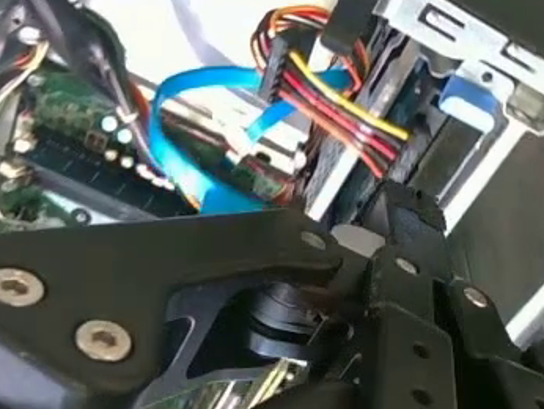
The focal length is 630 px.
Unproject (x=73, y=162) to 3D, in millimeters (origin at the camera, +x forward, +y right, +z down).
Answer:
(357, -106, -22)

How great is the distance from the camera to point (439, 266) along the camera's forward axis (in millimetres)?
134

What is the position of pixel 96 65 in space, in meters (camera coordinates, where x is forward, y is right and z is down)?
(0.279, -0.072, -0.058)

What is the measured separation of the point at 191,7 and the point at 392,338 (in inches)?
11.23

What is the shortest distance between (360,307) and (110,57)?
0.20 metres

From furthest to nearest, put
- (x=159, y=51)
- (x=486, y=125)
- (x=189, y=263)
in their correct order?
(x=159, y=51) → (x=486, y=125) → (x=189, y=263)

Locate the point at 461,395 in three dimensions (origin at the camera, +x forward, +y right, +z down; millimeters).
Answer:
(109, 35, 35)

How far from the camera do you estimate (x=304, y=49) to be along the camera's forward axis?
0.633ft

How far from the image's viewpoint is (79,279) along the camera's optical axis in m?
0.08

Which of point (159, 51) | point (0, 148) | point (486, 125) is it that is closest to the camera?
point (486, 125)

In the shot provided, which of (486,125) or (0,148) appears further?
(0,148)

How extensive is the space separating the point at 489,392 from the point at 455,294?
30mm

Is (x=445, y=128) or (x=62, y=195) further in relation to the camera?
(x=62, y=195)

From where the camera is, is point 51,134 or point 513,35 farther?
point 51,134

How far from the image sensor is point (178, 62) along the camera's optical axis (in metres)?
0.36

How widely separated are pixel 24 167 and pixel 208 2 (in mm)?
135

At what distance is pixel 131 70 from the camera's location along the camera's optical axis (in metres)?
0.36

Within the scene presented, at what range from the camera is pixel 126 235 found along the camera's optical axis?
96 millimetres

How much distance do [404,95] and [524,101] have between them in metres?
0.04

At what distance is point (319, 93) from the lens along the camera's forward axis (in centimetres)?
19.2

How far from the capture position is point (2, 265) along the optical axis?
0.267 feet

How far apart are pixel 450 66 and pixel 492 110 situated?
18 mm

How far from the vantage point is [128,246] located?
0.09 meters
